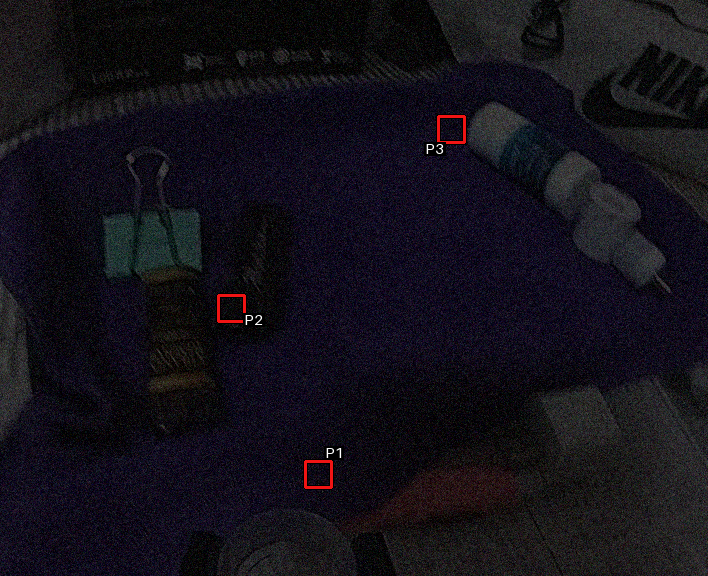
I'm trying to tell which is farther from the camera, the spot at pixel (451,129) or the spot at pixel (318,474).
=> spot at pixel (451,129)
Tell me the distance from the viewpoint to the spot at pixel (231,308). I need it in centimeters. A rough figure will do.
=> 22
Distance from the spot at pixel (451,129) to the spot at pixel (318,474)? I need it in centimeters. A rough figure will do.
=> 26
